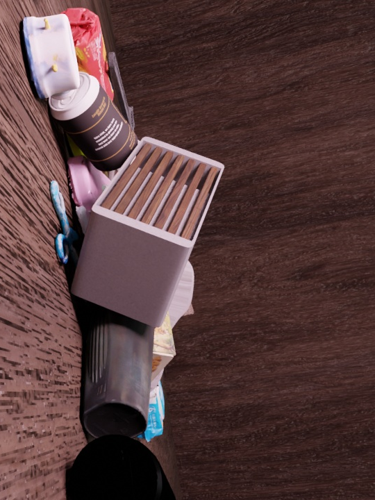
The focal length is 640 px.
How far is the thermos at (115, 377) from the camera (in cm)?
76.3
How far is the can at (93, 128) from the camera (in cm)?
82.7
